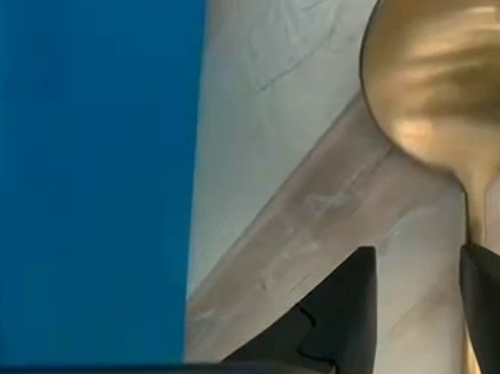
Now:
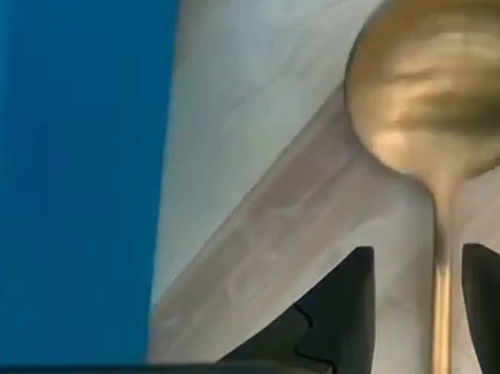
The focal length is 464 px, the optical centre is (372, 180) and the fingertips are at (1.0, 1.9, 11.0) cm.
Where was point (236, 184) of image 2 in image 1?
[273, 171]
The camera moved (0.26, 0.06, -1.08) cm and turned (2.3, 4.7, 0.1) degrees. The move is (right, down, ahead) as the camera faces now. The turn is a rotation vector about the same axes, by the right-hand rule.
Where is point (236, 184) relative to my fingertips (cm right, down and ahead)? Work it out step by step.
In image 1: (273, 171)
Lens distortion: small
Corrected for the turn = (273, 171) rotated by (-2.3, -4.7, -0.1) degrees = (232, 190)
Disparity in y = 190 − 184 = 6 px, too small to triangulate
Depth ≈ 11.6 cm
Right of the camera = (x − centre x) × depth / focal length = (236 − 372) × 11.6 / 464 = -3.4 cm
Down from the camera = (y − centre y) × depth / focal length = (184 − 180) × 11.6 / 464 = 0.1 cm
Offset = (right, down, depth) − fingertips = (-3.4, 0.1, 11.6) − (1.0, 1.9, 11.0) = (-4.4, -1.8, 0.6) cm
Between the fingers? maybe
